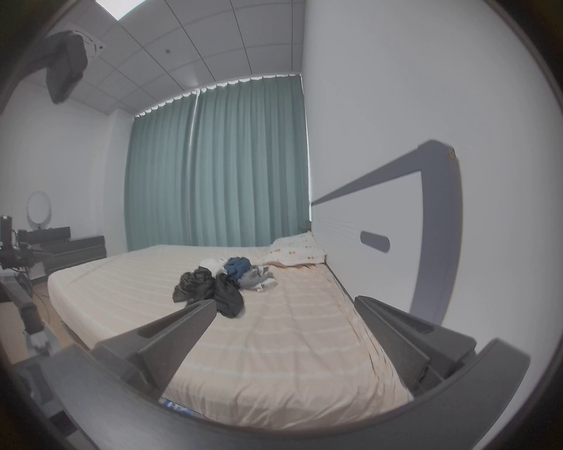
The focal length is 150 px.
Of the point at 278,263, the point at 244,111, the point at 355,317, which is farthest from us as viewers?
the point at 244,111

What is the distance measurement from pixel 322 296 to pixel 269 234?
56.72 inches

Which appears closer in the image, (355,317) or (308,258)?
(355,317)

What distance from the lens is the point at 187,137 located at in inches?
75.25

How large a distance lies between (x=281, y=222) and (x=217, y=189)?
3.255 ft

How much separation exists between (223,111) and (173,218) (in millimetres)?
1797

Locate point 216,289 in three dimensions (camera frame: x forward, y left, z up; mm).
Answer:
(585, 272, -272)

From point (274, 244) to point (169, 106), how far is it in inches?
119.60

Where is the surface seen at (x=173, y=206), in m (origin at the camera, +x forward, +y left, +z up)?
(2.021, 1.649, 0.288)

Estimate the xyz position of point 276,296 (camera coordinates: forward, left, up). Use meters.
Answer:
(0.619, 0.019, -0.304)

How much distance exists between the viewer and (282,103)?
5.946 ft

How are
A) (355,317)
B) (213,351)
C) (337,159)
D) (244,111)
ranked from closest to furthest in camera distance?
1. (213,351)
2. (355,317)
3. (337,159)
4. (244,111)

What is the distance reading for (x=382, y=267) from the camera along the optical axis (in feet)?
1.040

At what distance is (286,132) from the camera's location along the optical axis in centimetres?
185.6

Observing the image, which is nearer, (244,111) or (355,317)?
(355,317)

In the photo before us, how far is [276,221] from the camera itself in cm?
198.6

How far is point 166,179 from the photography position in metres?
1.990

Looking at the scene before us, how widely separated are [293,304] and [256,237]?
1506 mm

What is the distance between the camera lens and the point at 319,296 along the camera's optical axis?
59.2 centimetres

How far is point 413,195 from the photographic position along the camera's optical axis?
21.3cm

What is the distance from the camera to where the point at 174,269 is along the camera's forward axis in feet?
2.955

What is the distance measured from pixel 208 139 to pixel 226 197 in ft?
3.048

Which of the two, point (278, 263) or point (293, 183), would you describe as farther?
point (293, 183)
